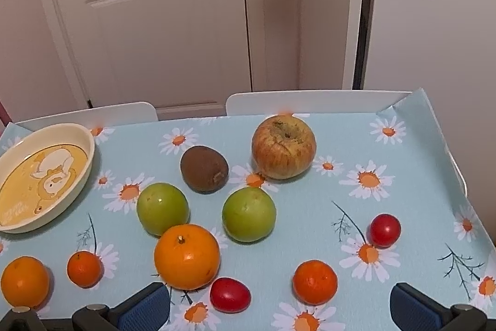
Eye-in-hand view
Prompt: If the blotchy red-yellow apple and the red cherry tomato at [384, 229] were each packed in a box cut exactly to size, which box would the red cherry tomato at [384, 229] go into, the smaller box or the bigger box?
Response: the smaller box

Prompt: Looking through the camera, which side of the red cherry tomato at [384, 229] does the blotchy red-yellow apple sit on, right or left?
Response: left

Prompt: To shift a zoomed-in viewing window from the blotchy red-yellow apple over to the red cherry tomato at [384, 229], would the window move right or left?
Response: right

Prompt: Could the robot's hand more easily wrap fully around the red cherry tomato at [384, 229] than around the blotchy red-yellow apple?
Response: yes

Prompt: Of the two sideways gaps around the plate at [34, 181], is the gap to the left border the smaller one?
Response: yes

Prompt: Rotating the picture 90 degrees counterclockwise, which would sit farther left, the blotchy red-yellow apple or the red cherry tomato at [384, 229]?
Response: the blotchy red-yellow apple

